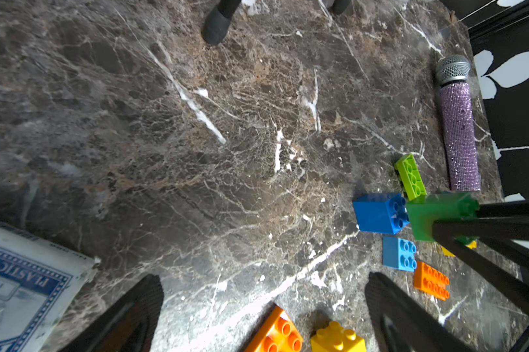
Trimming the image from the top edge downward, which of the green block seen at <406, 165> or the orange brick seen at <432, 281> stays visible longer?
the orange brick
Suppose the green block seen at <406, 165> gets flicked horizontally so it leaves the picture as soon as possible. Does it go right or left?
right
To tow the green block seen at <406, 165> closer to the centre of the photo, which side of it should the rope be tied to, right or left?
left
